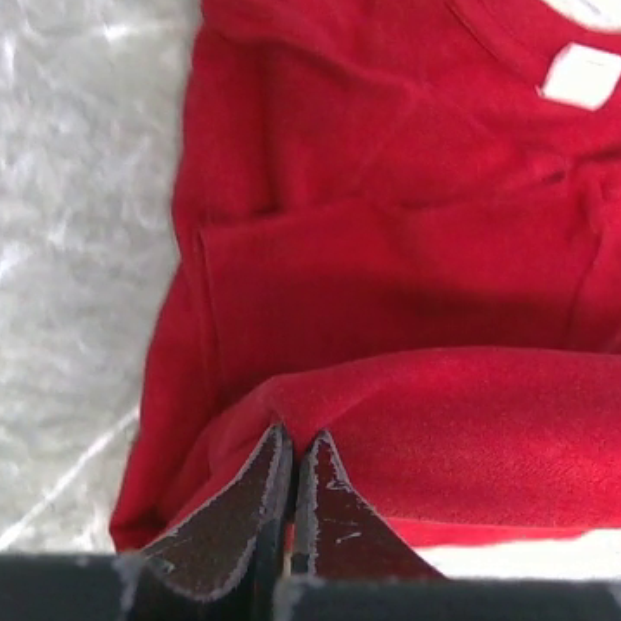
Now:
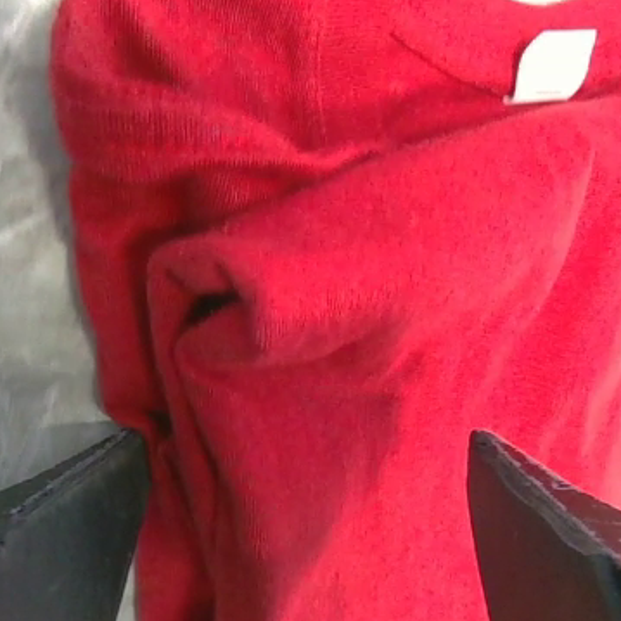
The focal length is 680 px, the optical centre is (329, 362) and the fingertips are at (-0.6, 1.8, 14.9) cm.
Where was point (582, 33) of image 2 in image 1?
[613, 59]
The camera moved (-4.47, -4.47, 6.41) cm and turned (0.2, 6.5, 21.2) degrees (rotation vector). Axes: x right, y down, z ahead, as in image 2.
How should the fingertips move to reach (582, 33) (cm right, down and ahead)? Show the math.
In image 1: (613, 59)
Lens distortion: small
Corrected for the turn = (613, 59) rotated by (-0.2, -6.5, -21.2) degrees = (405, 5)
Parallax in x = 405 - 582 = -177 px
Pixels from centre = 405 - 329 = 76 px
Depth = (focal length * move right - pixels from centre * move ahead) / parallax = (680 * (-4.47) - 76 * 6.41) / (-177) = (-3039.6 - 487.16) / (-177) = -3526.76 / (-177) = 19.9 cm
Right of the camera = (x - centre x) * depth / focal length = (582 - 329) * 19.9 / 680 = 7.4 cm
Down from the camera = (y - centre y) * depth / focal length = (33 - 362) * 19.9 / 680 = -9.6 cm
From the fingertips = (right, down, depth) - fingertips = (7.4, -9.6, 19.9) - (-0.6, 1.8, 14.9) = (8.0, -11.4, 5.0) cm
Is that point where the fingertips would close? no
